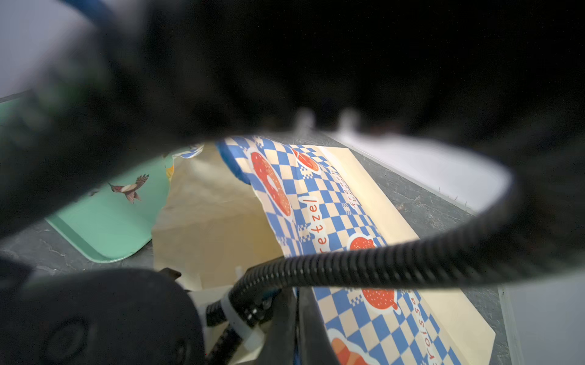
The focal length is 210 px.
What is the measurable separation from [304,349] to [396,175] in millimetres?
581

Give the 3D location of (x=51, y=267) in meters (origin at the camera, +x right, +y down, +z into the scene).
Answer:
(-0.340, 0.120, 0.287)

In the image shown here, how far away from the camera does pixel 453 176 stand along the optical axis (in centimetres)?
55.7

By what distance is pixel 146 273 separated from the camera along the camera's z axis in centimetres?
6.8

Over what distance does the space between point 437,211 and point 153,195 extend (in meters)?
0.64

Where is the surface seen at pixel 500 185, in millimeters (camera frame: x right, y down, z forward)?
(515, 22, 517)

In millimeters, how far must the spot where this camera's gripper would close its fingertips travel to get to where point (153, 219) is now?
355

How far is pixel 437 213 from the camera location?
51.6cm

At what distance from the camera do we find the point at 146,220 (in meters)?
0.35

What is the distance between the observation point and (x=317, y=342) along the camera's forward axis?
0.06 meters

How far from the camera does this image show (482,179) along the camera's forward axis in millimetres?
529

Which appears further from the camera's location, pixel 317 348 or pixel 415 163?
pixel 415 163

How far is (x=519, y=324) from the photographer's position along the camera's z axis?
411 mm

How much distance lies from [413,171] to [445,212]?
131 millimetres

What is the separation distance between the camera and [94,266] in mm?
298

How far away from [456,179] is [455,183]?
1.2 cm

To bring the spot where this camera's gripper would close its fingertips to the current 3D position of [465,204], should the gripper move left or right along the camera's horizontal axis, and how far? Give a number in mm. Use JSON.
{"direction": "right", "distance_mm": 481}

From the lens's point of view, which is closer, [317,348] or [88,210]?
[317,348]

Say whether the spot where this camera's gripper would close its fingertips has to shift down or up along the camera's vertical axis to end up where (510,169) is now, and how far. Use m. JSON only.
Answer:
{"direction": "up", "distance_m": 0.052}

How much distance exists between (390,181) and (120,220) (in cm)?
58.7

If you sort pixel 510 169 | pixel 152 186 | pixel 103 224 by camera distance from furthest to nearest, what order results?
pixel 152 186 → pixel 103 224 → pixel 510 169

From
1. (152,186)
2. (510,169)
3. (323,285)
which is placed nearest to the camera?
(510,169)

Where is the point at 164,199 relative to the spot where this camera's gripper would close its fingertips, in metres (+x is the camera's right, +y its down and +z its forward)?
(-0.241, -0.009, 0.283)

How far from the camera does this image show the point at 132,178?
15.37 inches

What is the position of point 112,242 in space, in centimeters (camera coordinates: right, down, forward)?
(-28.4, 9.7, 31.9)

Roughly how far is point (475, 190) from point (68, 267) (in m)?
0.85
